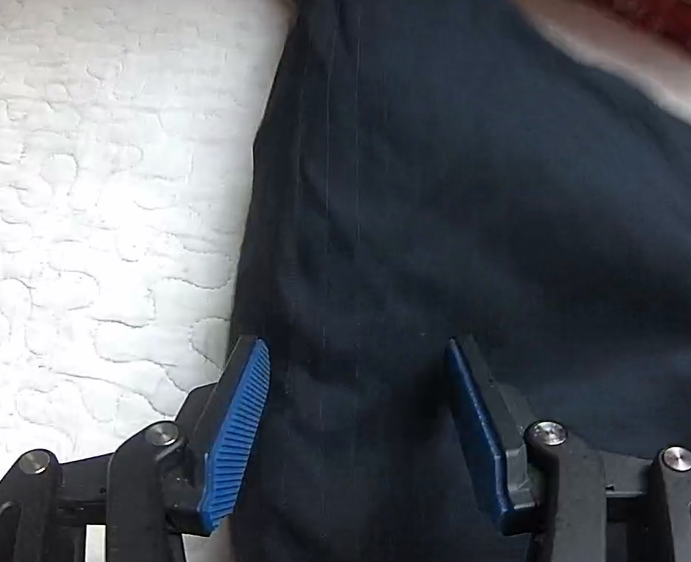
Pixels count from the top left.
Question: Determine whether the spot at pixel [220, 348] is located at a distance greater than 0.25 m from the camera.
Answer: No.

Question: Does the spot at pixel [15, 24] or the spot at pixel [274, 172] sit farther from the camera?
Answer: The spot at pixel [15, 24].

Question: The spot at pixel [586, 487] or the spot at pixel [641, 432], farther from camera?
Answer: The spot at pixel [641, 432].

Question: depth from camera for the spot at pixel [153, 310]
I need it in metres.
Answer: 0.162 m.

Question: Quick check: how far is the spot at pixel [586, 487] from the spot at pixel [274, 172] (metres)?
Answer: 0.123 m.

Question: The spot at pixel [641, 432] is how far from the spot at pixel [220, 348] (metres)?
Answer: 0.150 m.

